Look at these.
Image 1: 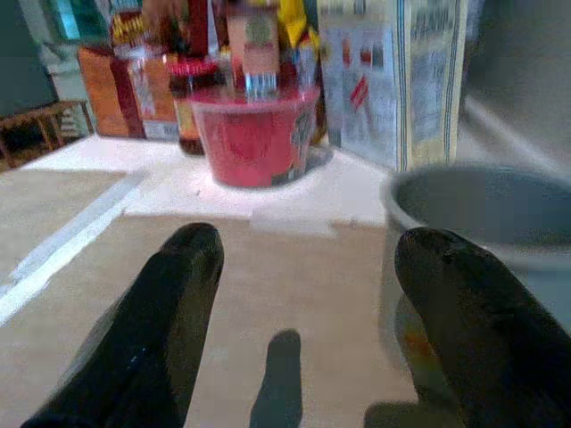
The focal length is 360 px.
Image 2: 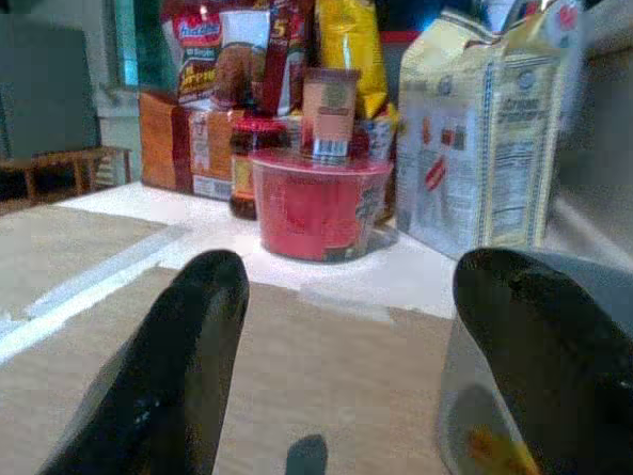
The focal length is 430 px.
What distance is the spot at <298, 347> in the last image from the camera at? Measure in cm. 25.0
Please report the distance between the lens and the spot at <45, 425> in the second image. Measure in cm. 18.2
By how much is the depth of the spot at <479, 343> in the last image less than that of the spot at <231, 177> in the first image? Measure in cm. 25.9
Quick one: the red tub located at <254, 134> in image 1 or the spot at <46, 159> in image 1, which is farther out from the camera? spot at <46, 159> in image 1
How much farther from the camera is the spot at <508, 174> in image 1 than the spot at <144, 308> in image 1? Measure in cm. 10.1
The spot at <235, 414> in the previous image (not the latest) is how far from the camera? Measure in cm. 15.1
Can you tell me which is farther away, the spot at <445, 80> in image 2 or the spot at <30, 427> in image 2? spot at <445, 80> in image 2
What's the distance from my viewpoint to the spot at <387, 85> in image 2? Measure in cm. 49.3
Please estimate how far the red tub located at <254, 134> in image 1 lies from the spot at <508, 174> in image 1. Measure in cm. 21.2
